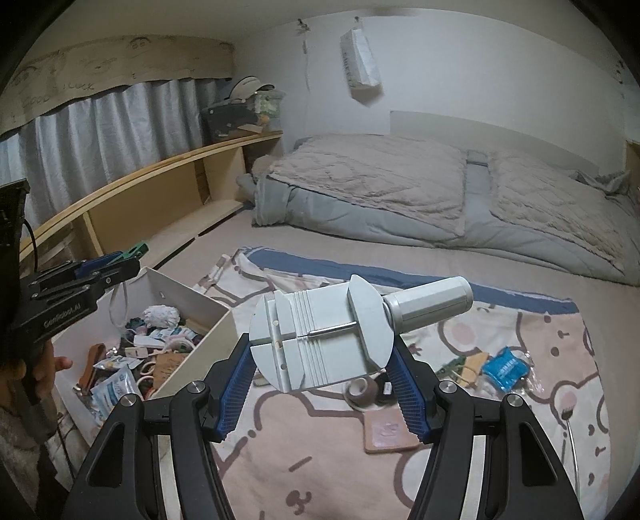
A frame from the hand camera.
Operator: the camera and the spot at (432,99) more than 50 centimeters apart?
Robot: Yes
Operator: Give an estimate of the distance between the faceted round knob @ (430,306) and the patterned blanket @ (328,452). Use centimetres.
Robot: Roughly 27.2 centimeters in a straight line.
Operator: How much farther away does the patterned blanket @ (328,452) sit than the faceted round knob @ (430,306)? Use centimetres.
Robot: The gap is 15.9 centimeters.
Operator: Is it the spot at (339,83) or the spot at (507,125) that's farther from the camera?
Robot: I'd go with the spot at (339,83).
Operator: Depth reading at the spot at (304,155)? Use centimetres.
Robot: Looks like 82.7 centimeters.
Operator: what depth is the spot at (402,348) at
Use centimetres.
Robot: The depth is 9.9 centimeters.
